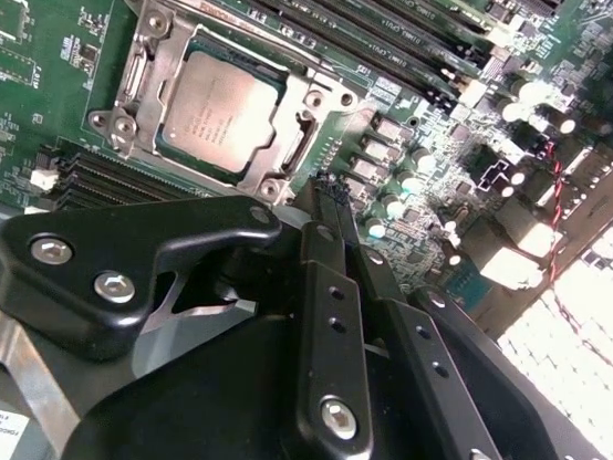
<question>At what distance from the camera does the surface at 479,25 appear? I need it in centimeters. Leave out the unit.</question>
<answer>16.0</answer>
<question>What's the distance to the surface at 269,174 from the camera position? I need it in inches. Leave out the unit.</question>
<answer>7.9</answer>
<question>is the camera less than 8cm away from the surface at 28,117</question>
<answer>no</answer>
